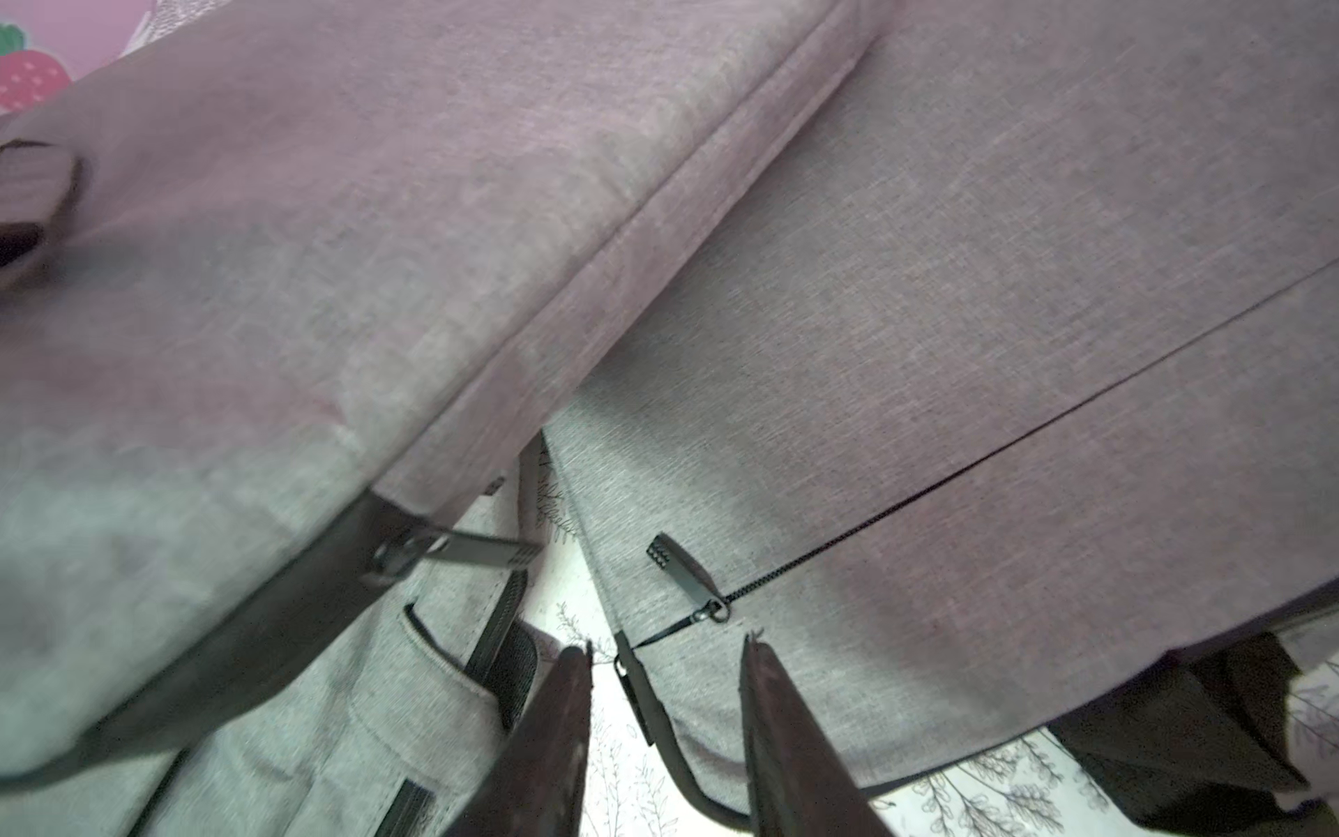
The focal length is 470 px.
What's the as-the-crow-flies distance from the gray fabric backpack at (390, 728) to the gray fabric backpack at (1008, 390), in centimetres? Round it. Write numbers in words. Twenty-four centimetres.
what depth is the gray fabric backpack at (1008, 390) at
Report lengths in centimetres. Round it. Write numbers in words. Fifteen centimetres.
